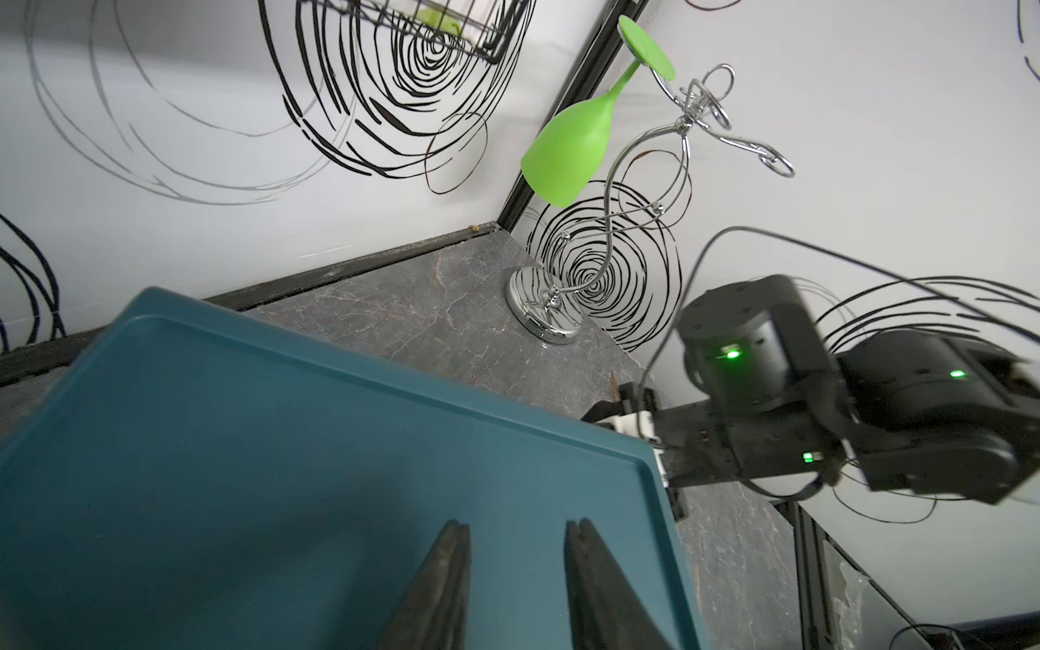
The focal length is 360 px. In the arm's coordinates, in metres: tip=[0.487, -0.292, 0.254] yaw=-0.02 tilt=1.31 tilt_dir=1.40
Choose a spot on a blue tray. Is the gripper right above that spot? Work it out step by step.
Blue tray: at (240, 472)
Going straight down, the gripper lands at: (481, 557)
Gap right in the picture ≈ -0.067 m
Gap up in the picture ≈ 0.009 m
Picture right, in the arm's axes = (cos(yaw), sin(yaw)) = (cos(-0.02), sin(-0.02)) = (1.000, -0.020)
Picture up, in the arm's axes = (-sin(yaw), cos(yaw)) = (0.020, 1.000)
Move = gap right × picture right + gap up × picture up = -0.067 × (1.000, -0.020) + 0.009 × (0.020, 1.000) = (-0.067, 0.010) m
Goal = tip + move = (0.487, -0.292) + (-0.067, 0.010) = (0.420, -0.282) m
Length of the move = √((-0.067)² + 0.010²) = 0.068 m
Lined up (within 0.02 m)? 0.068 ≥ 0.02, so no
